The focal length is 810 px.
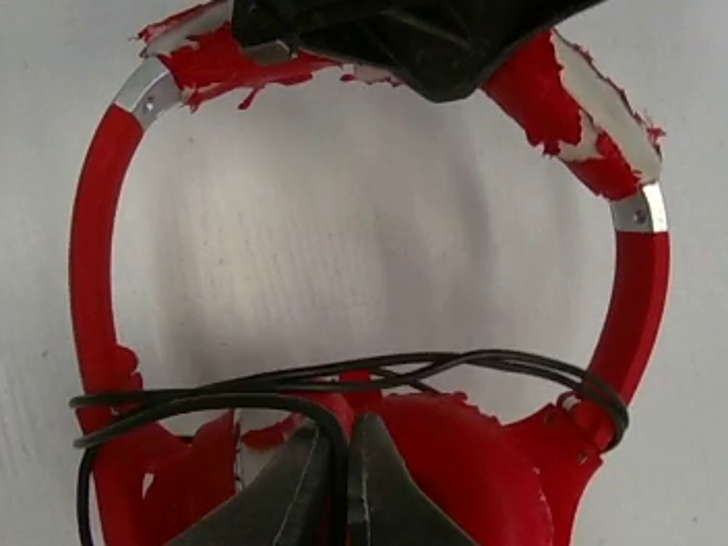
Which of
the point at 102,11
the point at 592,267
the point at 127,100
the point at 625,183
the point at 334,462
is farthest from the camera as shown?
the point at 592,267

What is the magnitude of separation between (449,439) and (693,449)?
0.636 feet

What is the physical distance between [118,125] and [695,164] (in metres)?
0.246

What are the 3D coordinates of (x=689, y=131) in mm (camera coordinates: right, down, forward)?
(136, -59, 341)

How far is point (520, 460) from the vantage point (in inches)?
7.97

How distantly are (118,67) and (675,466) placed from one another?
27.1 cm

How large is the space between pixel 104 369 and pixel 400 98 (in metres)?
0.156

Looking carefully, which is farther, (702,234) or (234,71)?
(702,234)

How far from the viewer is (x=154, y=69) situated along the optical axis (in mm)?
194

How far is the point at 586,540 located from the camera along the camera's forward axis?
1.073 feet

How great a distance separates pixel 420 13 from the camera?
0.181 metres

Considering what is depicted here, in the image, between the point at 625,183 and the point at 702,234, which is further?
the point at 702,234

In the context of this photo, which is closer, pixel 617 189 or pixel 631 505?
pixel 617 189

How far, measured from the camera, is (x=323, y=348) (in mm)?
295

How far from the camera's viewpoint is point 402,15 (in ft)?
0.595

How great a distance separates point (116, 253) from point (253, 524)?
0.657 ft

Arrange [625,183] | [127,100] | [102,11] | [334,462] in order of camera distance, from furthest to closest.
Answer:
[102,11]
[625,183]
[127,100]
[334,462]

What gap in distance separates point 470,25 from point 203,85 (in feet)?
0.212

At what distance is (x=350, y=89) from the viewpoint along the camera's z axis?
0.978ft

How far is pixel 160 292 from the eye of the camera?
10.97 inches

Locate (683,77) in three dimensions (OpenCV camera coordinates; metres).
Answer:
(0.132, -0.080, 0.340)

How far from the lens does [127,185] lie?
27.6 centimetres

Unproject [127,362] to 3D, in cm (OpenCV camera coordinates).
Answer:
(-6.1, 2.3, 20.7)
